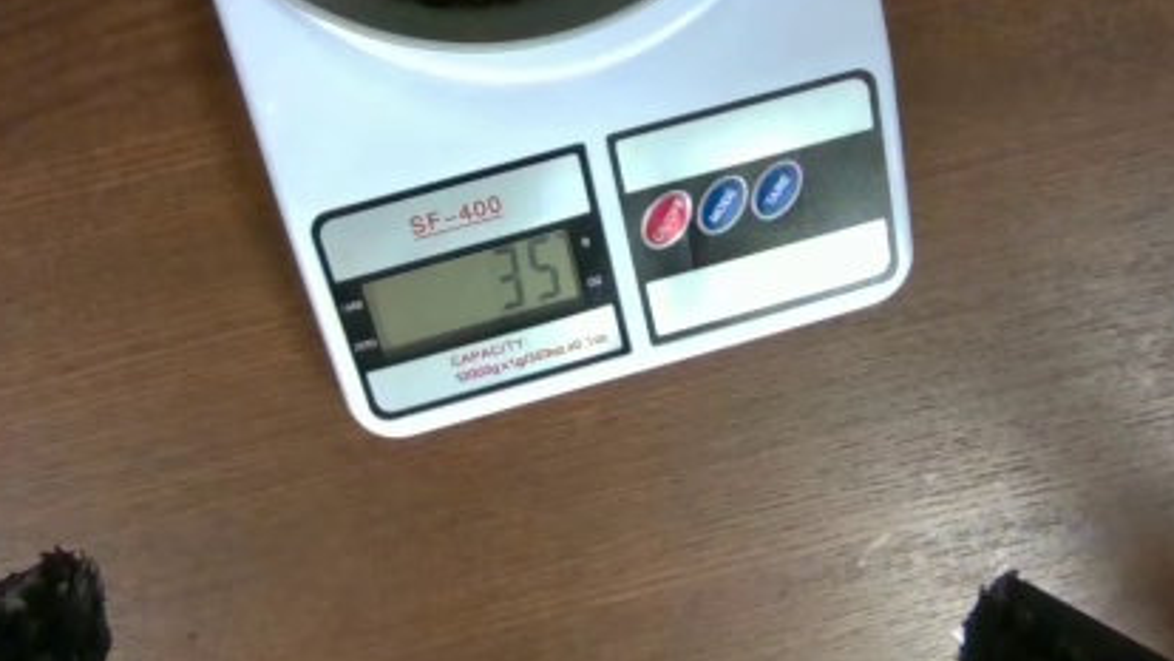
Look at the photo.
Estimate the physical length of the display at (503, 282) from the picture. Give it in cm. Probably 5.2 cm.
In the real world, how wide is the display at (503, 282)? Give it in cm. Probably around 1.8 cm.
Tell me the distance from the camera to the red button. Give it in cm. Its depth is about 23.0 cm.
